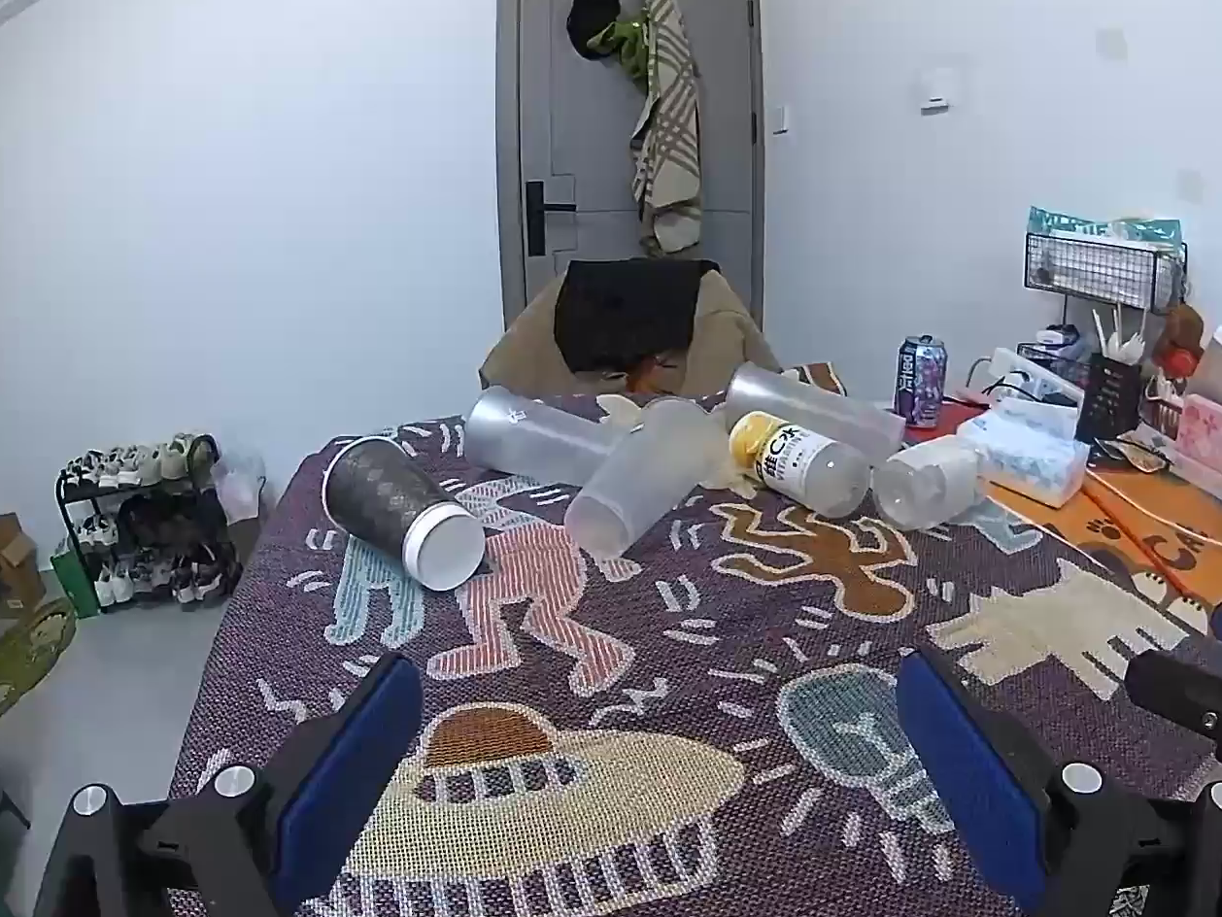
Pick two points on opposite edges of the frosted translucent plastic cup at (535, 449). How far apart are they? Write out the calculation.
Physical size: about 7.1 cm
Edge pixels: (526, 476), (551, 406)
Size in the image = sqrt((551 - 526)^2 + (476 - 406)^2) = 74 px
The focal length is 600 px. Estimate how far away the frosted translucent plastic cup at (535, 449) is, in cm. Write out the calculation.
Distance from the camera = focal length * physical size / size in the image = 600 * 7.1 / 74 = 57.6 cm
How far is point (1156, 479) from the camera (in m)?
0.584
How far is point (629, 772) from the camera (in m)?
0.268
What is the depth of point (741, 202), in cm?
187.9
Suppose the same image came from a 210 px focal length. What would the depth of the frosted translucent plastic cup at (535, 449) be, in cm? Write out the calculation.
Distance from the camera = focal length * physical size / size in the image = 210 * 7.1 / 74 = 20.1 cm
